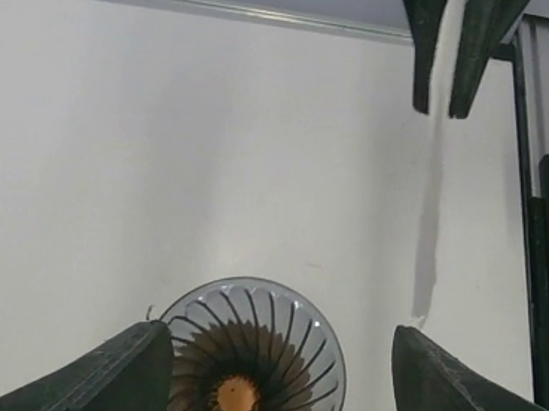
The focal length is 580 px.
Which way is the filter, left or right of the gripper jaws?
1. right 2. left
2
How far forward until the jaws are level with the filter?
1. 9.8 centimeters 2. 5.8 centimeters 3. 16.5 centimeters
1
